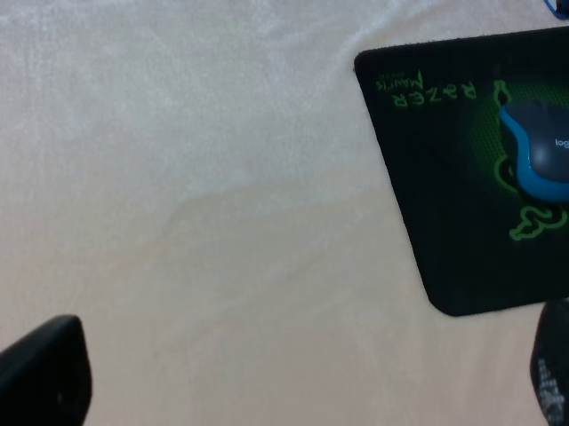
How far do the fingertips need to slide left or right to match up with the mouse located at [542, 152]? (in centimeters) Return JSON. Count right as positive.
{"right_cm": 17.7}

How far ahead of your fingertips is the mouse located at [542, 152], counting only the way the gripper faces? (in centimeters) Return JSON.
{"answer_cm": 26.8}

